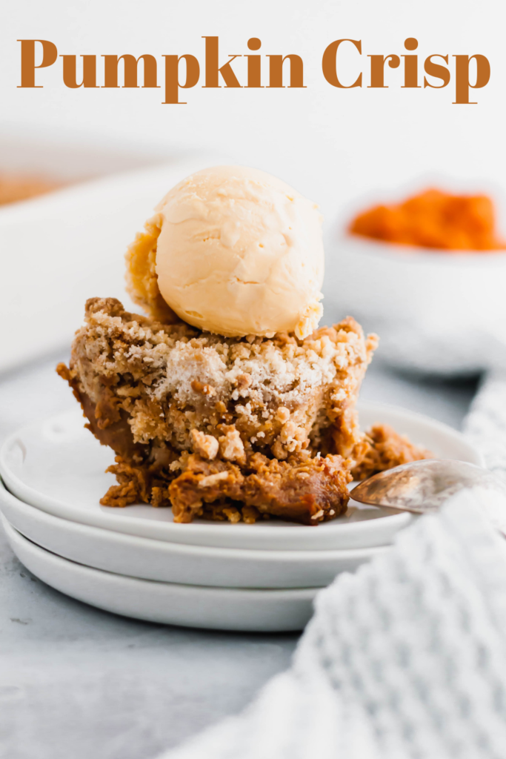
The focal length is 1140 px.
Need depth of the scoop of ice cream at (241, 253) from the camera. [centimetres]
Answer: 31.4 centimetres
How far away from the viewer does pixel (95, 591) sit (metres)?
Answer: 0.295 metres
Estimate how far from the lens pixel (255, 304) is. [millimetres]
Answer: 316 millimetres
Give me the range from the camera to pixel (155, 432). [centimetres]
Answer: 32.7 centimetres
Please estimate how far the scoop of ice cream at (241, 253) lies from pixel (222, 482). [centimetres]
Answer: 6.3 centimetres
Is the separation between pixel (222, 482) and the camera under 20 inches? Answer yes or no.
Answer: Yes
